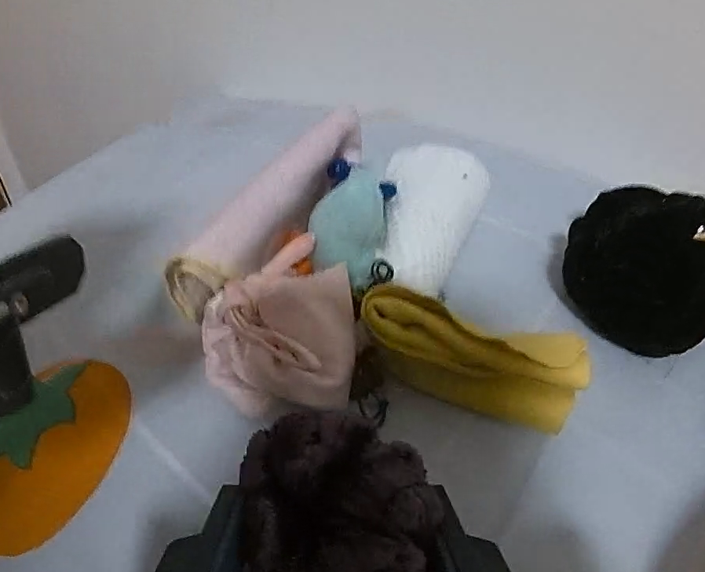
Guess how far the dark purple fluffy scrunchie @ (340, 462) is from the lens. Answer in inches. Estimated at 4.0 inches.
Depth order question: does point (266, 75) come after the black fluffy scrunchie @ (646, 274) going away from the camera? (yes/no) Yes
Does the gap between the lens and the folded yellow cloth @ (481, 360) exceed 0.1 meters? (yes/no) Yes
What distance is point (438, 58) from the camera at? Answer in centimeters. Estimated at 28.8 centimeters.
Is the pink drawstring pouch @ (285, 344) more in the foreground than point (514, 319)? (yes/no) Yes
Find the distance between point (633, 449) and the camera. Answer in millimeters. Roughly 128 millimeters.
